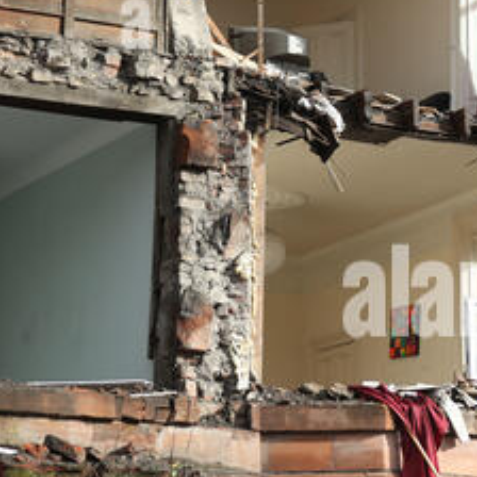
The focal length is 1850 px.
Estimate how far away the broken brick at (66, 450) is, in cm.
1696.9
